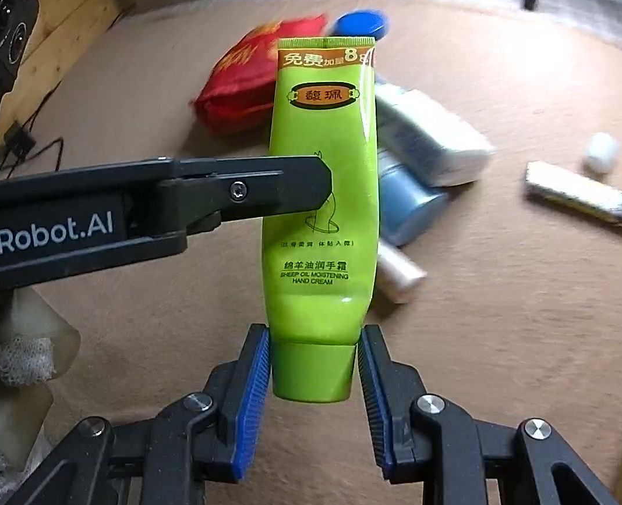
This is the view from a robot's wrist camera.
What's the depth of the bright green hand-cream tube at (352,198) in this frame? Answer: 12.0 cm
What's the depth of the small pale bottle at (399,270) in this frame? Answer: 17.4 cm
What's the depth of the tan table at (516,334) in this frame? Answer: 15.9 cm
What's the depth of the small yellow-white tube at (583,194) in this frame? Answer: 17.1 cm
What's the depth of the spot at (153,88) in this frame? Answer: 34.5 cm
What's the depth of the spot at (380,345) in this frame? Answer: 10.7 cm
